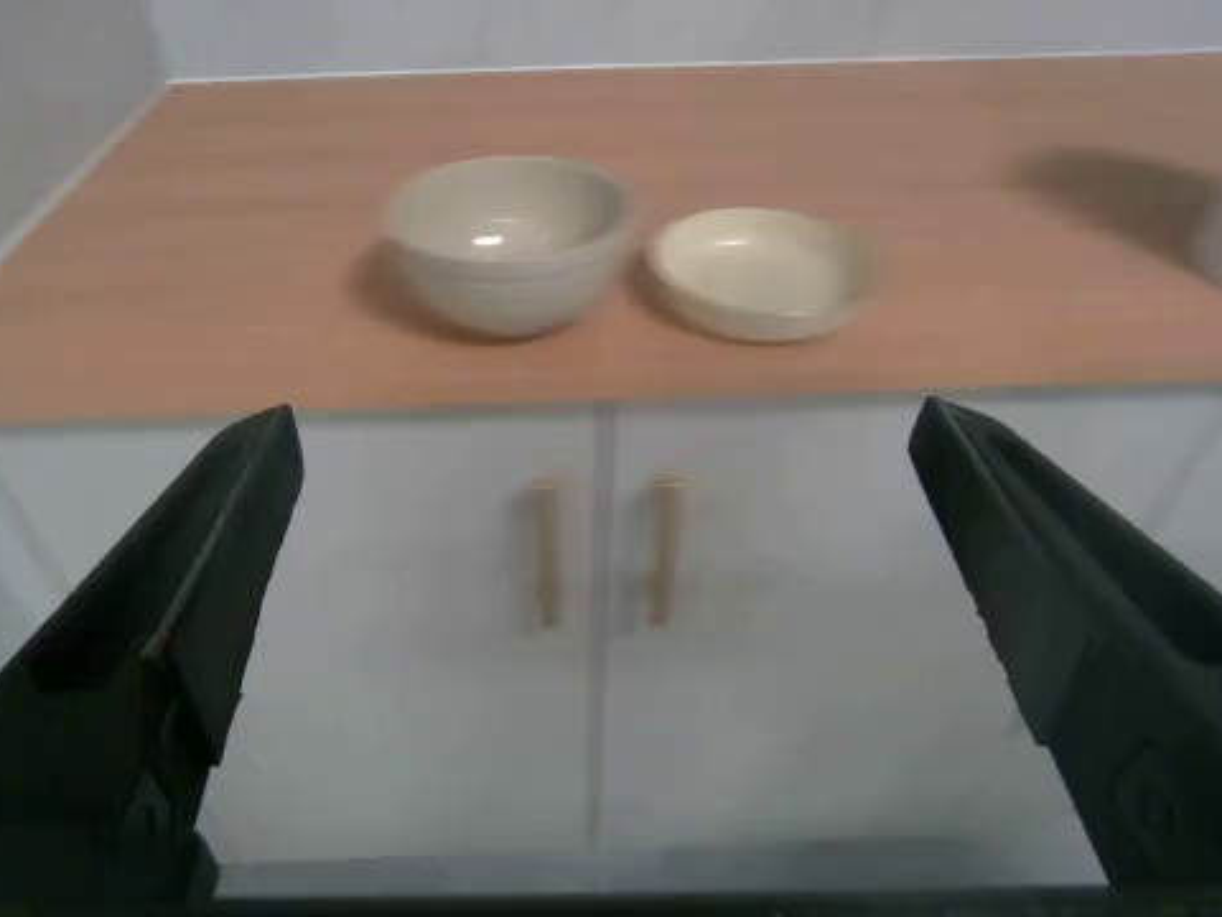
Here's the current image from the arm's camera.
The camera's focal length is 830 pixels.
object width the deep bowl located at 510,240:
130 mm
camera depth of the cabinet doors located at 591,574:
597 mm
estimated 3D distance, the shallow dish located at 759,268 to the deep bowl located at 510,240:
165 mm
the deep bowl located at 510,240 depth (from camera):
532 mm
